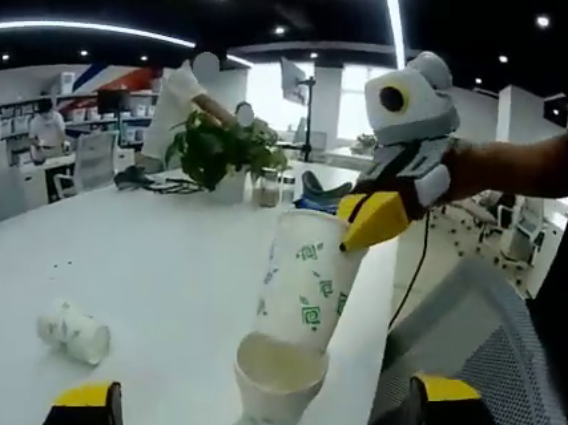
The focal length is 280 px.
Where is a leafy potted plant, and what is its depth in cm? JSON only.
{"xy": [218, 153], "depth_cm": 80.3}
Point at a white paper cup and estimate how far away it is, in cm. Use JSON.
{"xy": [309, 278], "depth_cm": 17.0}
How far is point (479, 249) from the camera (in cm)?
282.9
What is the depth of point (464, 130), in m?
3.962
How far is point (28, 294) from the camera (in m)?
0.388
